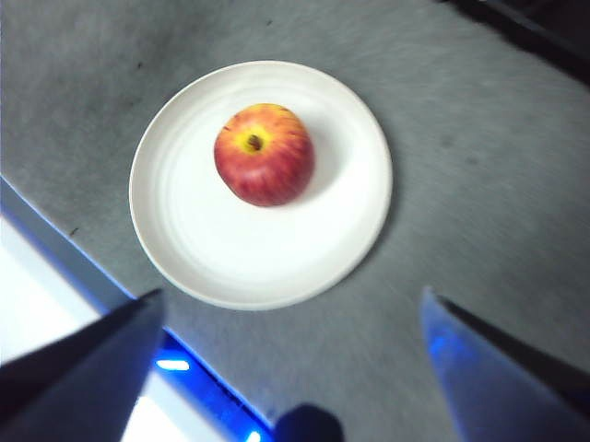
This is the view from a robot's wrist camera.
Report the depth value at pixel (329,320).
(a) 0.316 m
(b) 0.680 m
a
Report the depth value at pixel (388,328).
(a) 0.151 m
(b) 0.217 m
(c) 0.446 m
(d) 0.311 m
d
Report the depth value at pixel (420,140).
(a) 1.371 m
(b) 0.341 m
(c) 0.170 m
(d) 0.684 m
b
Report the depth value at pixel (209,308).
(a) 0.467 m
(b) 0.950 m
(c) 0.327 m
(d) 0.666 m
c
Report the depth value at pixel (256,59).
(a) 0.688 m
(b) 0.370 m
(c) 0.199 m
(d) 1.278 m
b
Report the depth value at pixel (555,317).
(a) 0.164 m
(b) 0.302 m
b
